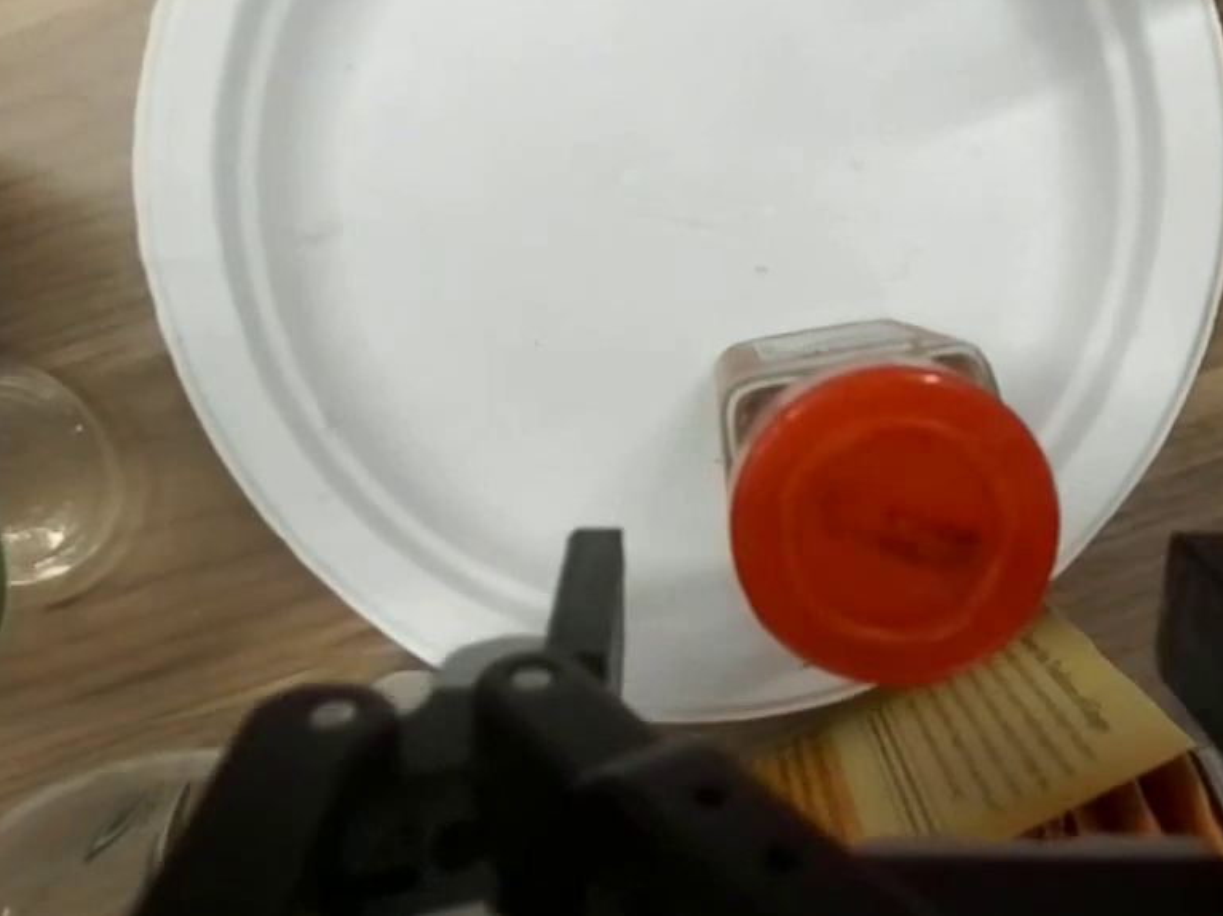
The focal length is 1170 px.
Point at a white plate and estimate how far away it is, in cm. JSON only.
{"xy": [676, 114], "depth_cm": 25.1}
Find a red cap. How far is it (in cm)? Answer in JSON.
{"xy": [894, 527], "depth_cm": 15.3}
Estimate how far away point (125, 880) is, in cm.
27.8
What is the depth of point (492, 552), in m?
0.26
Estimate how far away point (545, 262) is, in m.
0.26
